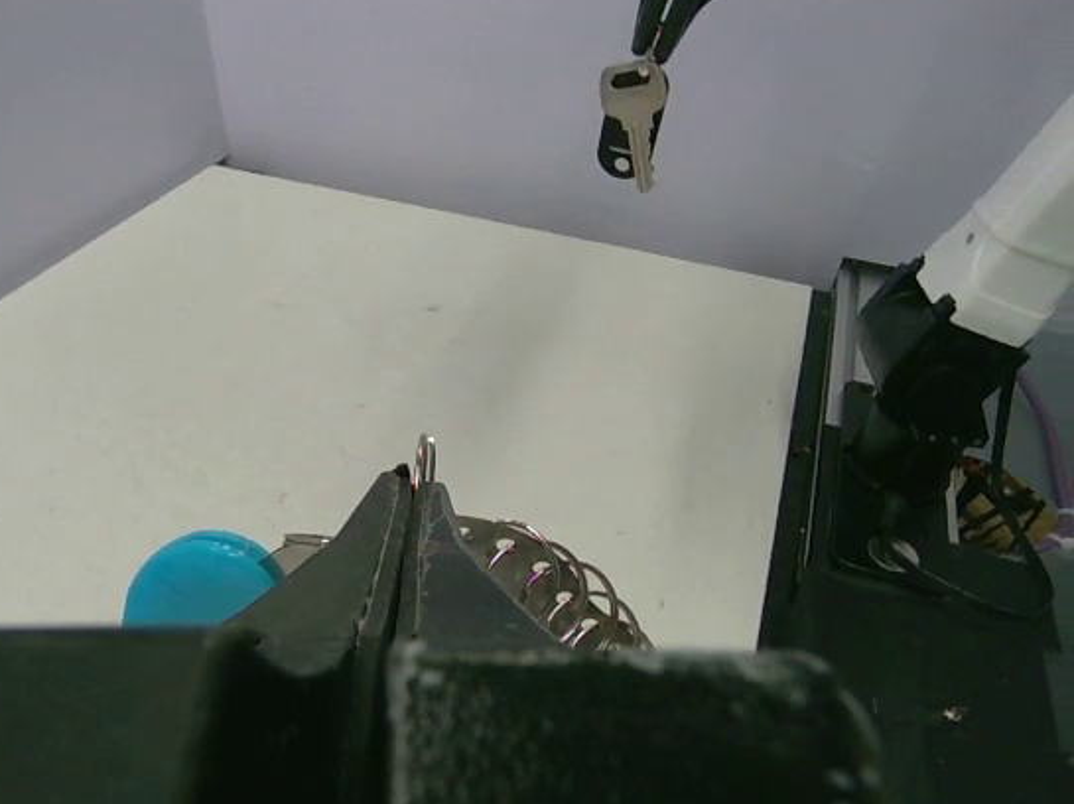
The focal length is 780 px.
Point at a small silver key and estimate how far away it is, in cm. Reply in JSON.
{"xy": [637, 97], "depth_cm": 28.0}
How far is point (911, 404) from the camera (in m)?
0.47
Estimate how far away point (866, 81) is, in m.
0.66
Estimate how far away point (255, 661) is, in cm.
4.0
